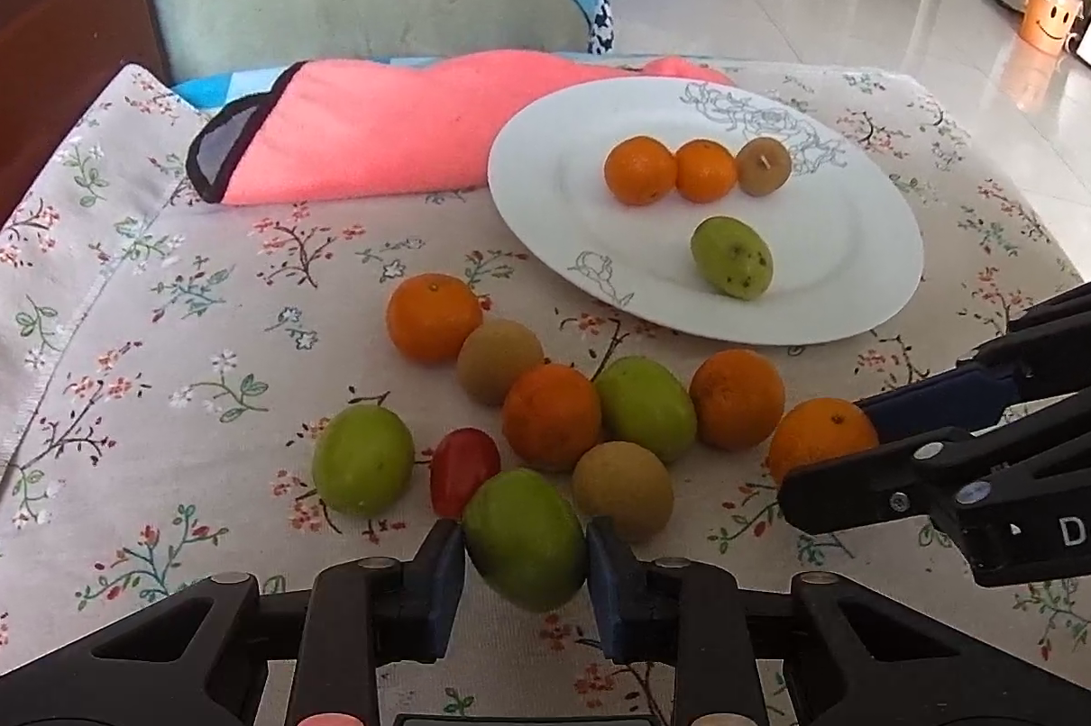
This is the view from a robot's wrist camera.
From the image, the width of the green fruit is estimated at 2.6 cm.
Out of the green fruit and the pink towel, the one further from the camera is the pink towel.
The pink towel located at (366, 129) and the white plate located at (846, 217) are 23.5 cm apart.
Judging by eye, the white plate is 29.6 cm from the camera.
